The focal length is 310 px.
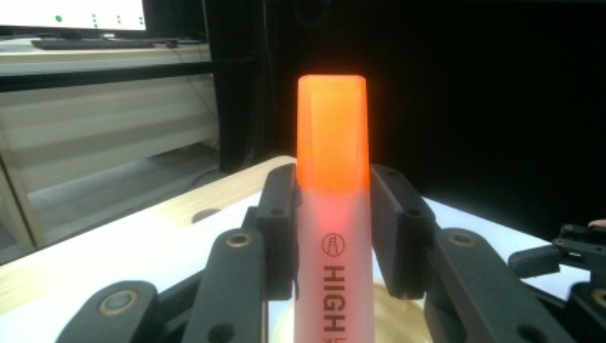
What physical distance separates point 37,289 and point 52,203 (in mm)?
1454

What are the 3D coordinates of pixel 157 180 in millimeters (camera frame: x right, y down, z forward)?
(-804, 49, 1712)

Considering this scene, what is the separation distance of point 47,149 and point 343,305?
4.736ft

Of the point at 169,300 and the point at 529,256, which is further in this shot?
the point at 529,256

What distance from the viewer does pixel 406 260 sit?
0.07m

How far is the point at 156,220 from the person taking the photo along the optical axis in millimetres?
422

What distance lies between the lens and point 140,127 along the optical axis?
1.42 metres

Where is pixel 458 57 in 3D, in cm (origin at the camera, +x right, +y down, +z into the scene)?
(42.5, -31.3, 84.6)

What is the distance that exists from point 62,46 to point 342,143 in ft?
5.07

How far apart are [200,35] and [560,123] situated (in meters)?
1.81

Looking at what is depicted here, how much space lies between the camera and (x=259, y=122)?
4.748 feet

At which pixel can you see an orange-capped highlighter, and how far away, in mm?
(332,215), 85 mm

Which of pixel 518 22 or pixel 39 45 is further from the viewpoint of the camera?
pixel 39 45

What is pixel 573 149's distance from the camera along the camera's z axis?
73.6 cm

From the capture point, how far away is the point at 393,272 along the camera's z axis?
0.244ft

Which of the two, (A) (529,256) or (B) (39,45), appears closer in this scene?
(A) (529,256)

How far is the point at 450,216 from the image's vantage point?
0.45 m

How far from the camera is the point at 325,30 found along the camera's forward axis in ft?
3.66
